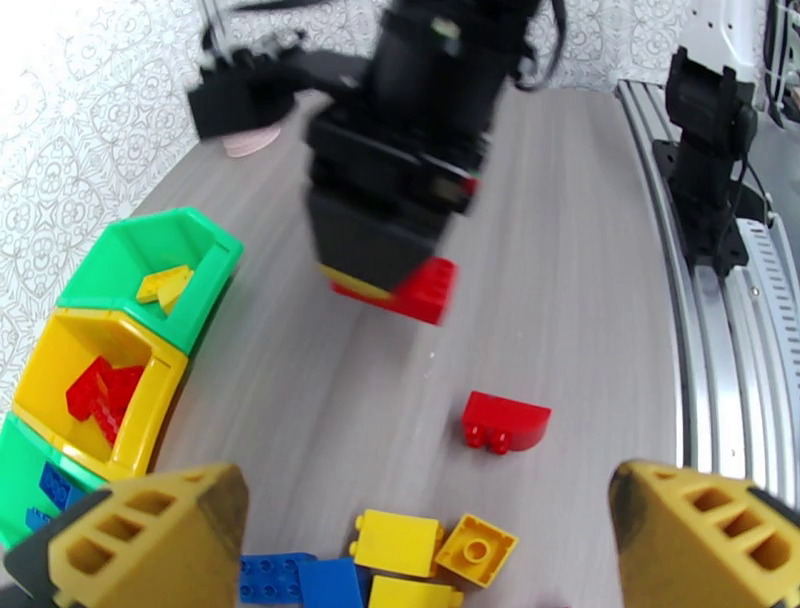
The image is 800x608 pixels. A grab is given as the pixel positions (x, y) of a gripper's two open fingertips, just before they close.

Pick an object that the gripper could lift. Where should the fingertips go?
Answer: [[487, 477], [525, 395]]

